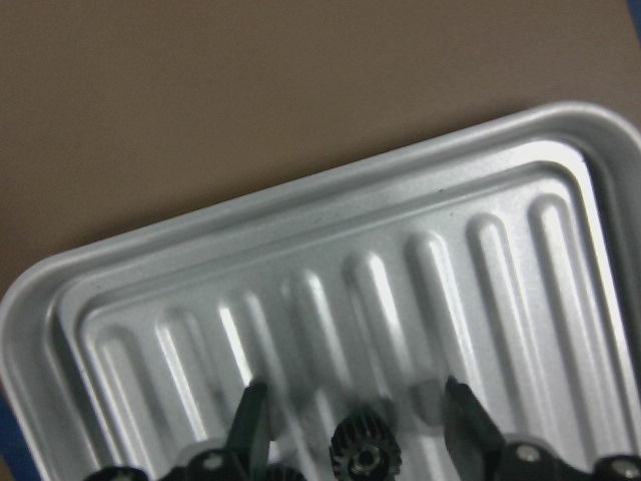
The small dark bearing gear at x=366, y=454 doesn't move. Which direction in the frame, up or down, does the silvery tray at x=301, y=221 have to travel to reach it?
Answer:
down
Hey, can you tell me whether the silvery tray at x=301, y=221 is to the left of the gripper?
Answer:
Yes.
